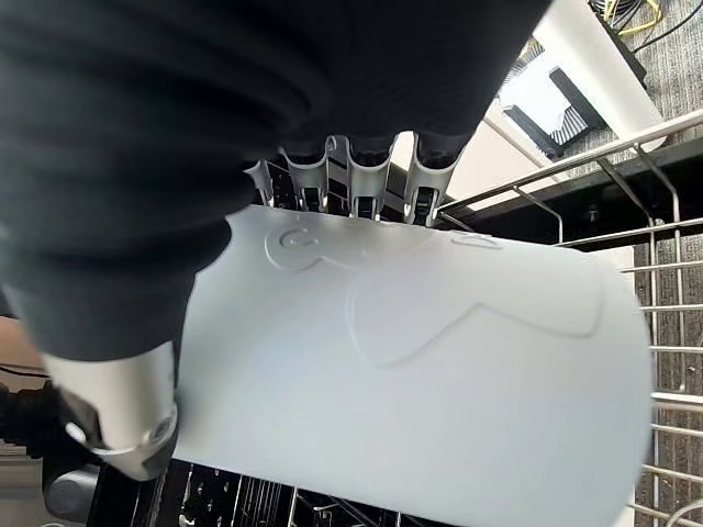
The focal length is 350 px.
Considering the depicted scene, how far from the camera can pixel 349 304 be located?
0.309 feet

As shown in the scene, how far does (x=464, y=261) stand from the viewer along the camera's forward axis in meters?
0.102

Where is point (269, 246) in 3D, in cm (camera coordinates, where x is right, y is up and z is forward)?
(-1.9, 1.0, 10.2)

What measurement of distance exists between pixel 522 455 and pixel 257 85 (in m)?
0.098

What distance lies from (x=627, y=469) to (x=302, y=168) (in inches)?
4.74

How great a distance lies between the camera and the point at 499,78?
0.065 meters

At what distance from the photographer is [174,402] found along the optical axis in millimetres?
87

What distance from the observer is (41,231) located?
0.044m

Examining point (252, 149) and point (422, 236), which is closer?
point (252, 149)

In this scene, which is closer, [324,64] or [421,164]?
[324,64]

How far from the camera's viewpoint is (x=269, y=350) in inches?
3.71

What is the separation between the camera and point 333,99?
0.199ft

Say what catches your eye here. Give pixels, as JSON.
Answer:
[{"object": "cup", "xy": [419, 350]}]

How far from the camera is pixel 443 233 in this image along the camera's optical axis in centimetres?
10.9

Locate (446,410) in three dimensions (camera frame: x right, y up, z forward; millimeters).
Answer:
(29, -33, 89)

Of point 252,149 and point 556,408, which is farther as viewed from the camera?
point 556,408

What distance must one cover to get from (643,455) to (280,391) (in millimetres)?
93

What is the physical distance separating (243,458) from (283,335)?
37 millimetres
